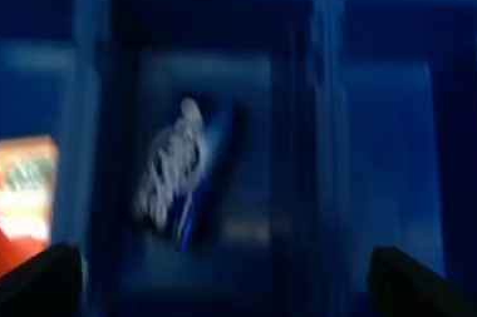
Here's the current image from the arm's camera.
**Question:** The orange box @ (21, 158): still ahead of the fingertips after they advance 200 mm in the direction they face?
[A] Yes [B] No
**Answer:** [B] No

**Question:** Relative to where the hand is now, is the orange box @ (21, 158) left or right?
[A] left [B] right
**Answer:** [A] left

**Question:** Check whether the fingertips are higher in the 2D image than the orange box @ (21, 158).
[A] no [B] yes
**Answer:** [A] no

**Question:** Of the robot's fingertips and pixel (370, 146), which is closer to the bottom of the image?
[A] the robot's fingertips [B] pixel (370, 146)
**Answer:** [A] the robot's fingertips

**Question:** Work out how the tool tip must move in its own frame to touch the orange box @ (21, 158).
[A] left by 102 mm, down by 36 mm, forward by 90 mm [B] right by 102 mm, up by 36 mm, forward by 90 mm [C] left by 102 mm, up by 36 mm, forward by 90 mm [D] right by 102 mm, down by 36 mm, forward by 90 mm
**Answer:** [A] left by 102 mm, down by 36 mm, forward by 90 mm

